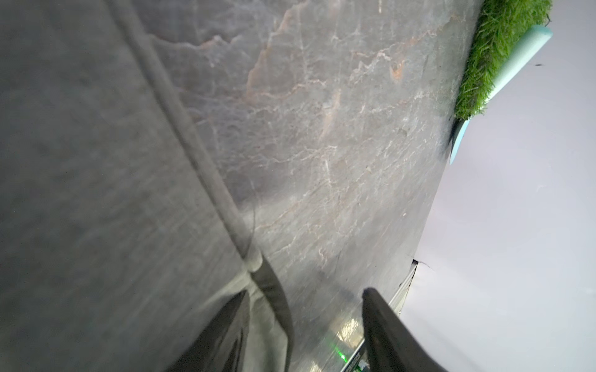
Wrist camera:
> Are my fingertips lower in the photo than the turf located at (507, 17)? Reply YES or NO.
YES
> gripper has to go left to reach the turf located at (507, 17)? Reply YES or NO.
NO
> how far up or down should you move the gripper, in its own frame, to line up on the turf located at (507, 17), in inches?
5.5 up
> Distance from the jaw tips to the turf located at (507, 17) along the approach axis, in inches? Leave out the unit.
8.8
